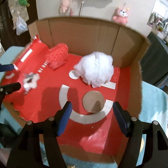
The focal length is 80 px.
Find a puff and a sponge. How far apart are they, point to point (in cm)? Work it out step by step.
Puff: at (95, 69), depth ≈ 17.1 cm
Sponge: at (93, 101), depth ≈ 18.2 cm
Gap across the image ≈ 7.3 cm
Depth gap = 18.2 − 17.1 = 1.1 cm
Straight-line distance = √(gap across the image² + depth gap²) = √(7.3² + 1.1²) = 7.4 cm
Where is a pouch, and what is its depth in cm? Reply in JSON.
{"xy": [58, 58], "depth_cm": 20.1}
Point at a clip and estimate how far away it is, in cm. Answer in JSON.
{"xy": [30, 81], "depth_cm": 18.3}
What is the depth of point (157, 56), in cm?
52.1
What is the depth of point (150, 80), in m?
0.584
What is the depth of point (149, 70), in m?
0.631
